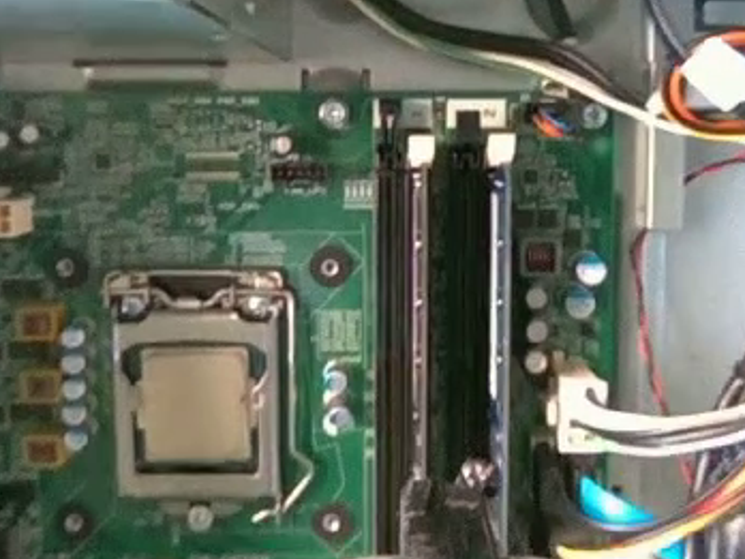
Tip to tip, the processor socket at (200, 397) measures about 6.6 centimeters.
